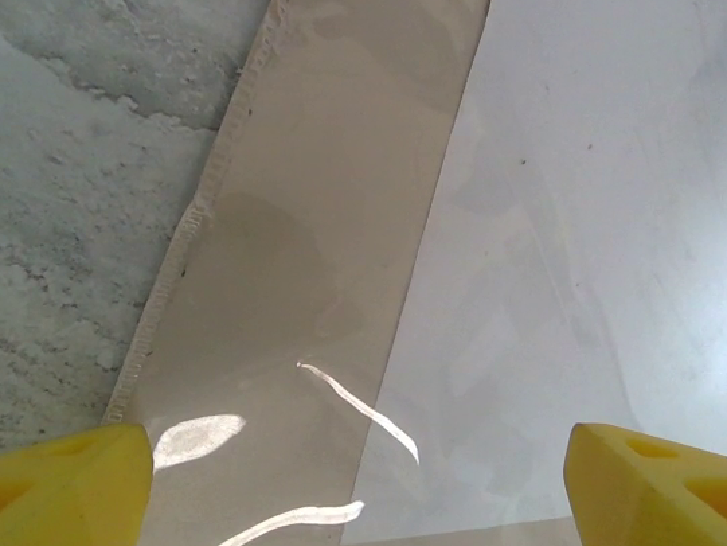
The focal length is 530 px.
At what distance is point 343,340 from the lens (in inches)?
4.74

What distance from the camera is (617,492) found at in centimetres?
7.7

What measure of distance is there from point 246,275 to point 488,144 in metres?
0.07

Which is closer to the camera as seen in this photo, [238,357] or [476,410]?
[238,357]

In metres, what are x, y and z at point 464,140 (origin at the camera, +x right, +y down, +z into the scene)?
(0.023, -0.031, 0.122)

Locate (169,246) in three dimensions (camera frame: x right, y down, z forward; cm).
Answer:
(-3.6, -0.5, 9.7)

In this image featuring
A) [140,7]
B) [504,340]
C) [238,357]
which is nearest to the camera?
[140,7]

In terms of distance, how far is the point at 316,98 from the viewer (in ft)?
0.34

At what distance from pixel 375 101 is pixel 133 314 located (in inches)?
2.52

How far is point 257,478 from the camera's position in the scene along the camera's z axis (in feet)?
0.39

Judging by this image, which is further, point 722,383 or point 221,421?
point 722,383

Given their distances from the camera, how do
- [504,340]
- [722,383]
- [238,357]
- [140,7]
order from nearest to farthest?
[140,7], [238,357], [504,340], [722,383]

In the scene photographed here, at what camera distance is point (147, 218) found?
9.4cm

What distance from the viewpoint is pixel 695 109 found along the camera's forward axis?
0.16 meters

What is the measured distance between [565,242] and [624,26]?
59 millimetres

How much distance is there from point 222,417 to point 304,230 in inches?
1.69

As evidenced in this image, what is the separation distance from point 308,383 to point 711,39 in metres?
0.15

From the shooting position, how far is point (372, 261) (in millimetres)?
119

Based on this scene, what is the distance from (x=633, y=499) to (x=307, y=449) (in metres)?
0.07

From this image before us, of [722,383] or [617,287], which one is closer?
[617,287]

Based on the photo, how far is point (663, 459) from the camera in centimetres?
7.7

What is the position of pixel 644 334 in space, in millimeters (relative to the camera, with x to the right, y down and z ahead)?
(93, 20, 177)

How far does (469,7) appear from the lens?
0.11 metres
